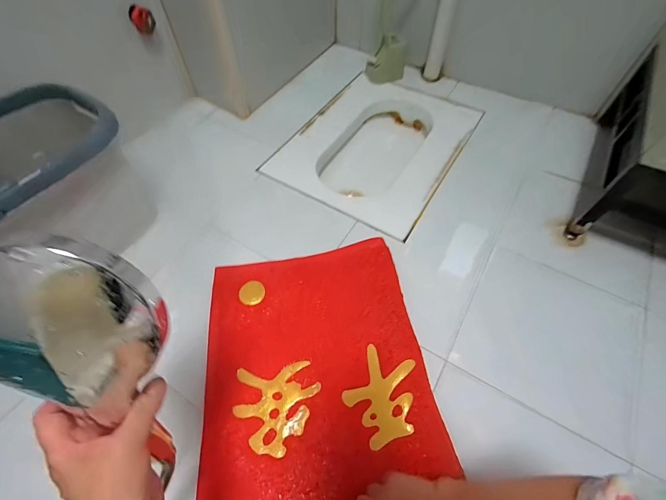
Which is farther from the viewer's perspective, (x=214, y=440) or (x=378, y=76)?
(x=378, y=76)

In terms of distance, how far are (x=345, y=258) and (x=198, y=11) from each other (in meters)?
0.797

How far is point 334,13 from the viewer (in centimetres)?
110.4

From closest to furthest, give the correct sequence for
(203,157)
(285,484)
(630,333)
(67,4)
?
(285,484)
(630,333)
(67,4)
(203,157)

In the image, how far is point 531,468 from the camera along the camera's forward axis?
1.685 feet

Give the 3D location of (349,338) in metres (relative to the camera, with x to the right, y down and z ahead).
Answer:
(0.030, 0.161, 0.577)

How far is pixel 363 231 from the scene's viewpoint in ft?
2.429

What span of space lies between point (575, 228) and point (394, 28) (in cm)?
78.5

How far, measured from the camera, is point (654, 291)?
638 mm

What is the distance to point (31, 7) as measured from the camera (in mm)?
621

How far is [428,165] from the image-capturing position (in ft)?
2.867

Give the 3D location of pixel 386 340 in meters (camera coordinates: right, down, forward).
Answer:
(0.095, 0.159, 0.560)

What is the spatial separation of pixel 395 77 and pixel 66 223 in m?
0.996

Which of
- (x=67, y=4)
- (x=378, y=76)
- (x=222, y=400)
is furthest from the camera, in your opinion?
(x=378, y=76)

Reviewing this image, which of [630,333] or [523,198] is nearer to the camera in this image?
[630,333]

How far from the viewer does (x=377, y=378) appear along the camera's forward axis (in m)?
0.533

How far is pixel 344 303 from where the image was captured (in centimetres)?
61.3

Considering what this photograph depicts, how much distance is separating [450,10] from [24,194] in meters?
1.055

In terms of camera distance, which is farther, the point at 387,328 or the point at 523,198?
the point at 523,198

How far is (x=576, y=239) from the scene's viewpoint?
704 mm

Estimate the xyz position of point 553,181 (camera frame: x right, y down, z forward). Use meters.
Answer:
(0.559, -0.173, 0.804)

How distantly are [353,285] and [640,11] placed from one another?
0.901m

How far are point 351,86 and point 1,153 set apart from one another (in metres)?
0.890
